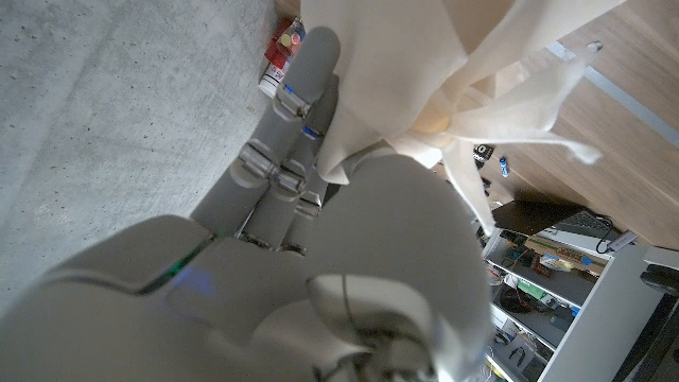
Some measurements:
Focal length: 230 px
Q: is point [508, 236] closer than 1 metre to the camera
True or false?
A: false
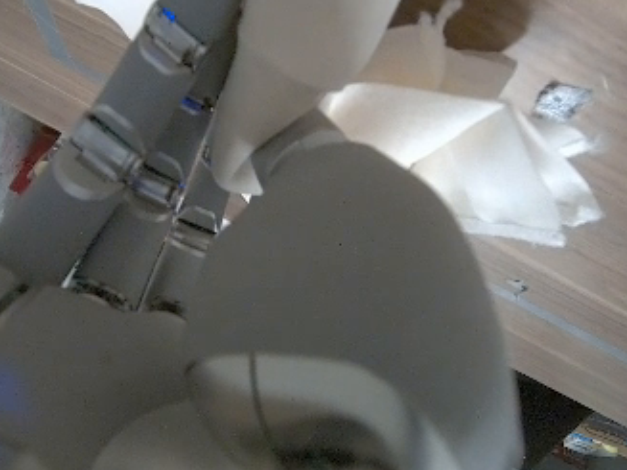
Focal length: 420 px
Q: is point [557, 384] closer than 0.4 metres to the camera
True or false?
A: false
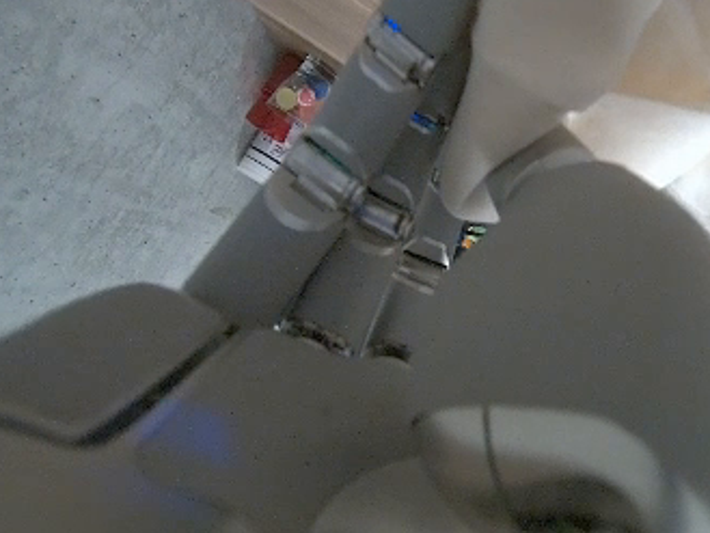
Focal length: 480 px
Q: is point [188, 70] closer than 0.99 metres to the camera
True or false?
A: true
